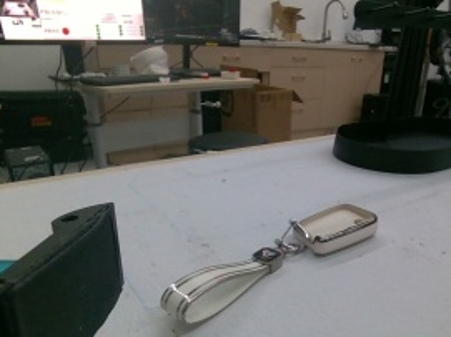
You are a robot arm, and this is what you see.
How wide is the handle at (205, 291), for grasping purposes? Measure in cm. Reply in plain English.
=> The width of the handle at (205, 291) is 2.3 cm.
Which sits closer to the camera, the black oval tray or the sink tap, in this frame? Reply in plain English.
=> From the camera's viewpoint, the closer of the black oval tray and the sink tap is the black oval tray.
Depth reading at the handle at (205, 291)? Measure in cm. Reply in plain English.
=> From the lens, the handle at (205, 291) is about 18.5 cm away.
